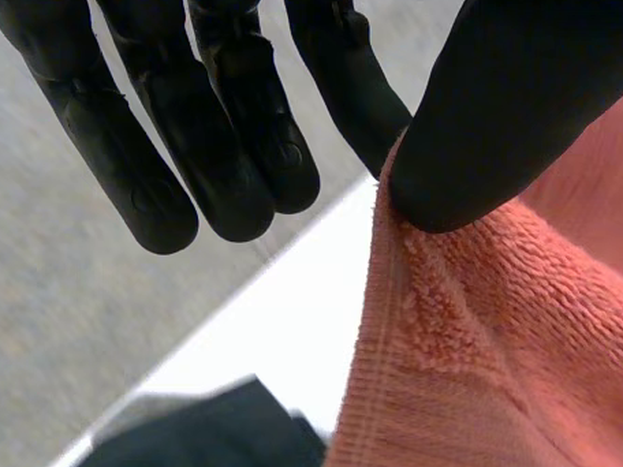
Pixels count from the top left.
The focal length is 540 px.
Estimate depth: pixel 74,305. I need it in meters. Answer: roughly 0.651 meters
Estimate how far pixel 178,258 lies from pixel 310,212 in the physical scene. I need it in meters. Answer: roughly 0.205 meters
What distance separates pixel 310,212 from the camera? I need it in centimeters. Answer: roughly 79.5 centimeters
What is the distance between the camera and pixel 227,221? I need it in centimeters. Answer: roughly 13.0 centimeters
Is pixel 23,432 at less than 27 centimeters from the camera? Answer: no
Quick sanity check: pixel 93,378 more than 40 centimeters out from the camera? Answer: yes
